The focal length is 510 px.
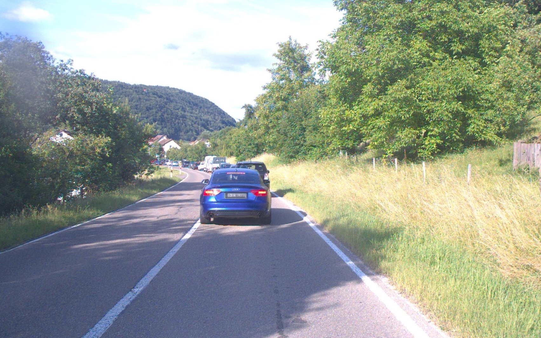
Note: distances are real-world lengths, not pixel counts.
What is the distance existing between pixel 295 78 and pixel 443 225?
49.1 m

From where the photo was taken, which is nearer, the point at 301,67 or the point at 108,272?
the point at 108,272

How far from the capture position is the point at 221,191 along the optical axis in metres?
12.3

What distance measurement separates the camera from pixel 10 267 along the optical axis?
7.76 metres

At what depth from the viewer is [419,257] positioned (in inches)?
305

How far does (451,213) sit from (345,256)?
2.73 metres

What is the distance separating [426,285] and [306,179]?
2411 centimetres

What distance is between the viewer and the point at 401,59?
22647mm

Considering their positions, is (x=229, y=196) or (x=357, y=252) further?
(x=229, y=196)

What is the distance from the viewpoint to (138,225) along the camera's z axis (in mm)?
12881

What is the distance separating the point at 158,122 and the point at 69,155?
40.8 feet

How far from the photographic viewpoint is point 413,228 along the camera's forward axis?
33.7 ft

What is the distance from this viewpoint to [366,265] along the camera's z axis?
7.99 meters

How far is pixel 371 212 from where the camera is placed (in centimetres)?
1419

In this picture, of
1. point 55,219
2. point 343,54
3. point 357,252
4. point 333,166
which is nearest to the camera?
point 357,252

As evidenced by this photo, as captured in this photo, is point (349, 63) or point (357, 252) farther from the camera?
point (349, 63)

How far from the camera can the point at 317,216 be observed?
1443cm

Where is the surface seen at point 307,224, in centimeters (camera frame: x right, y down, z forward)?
(96, 137, 1335)

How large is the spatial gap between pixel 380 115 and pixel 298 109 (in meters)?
24.5

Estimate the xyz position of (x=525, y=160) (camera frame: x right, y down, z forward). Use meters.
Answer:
(8.47, -0.26, 16.86)

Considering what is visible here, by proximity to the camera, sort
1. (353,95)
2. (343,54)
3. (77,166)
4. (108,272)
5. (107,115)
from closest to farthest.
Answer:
1. (108,272)
2. (77,166)
3. (343,54)
4. (107,115)
5. (353,95)

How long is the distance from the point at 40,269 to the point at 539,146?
1458 cm

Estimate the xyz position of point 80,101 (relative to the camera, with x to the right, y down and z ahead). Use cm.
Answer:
(-846, -286, 2314)
